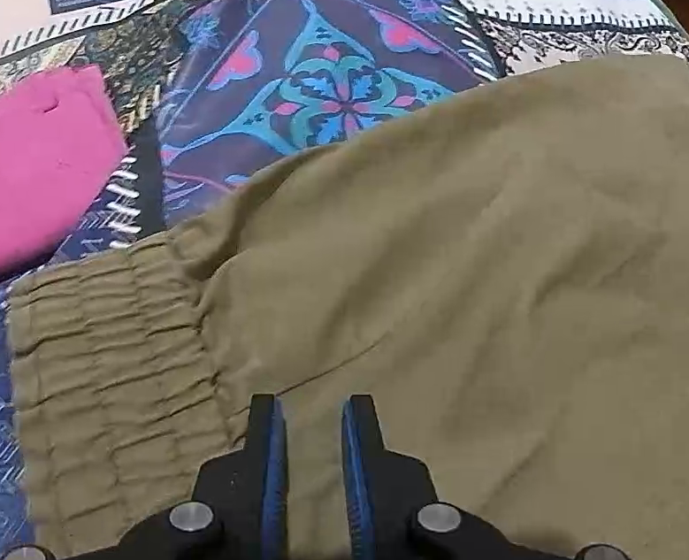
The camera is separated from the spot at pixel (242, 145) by 9.2 inches.
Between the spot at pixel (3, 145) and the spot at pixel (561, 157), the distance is 11.5 inches.
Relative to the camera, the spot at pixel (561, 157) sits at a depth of 8.1 inches.
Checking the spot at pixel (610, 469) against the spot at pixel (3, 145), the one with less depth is the spot at pixel (610, 469).
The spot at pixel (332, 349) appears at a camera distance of 5.3 inches.
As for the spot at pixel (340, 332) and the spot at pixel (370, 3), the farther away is the spot at pixel (370, 3).
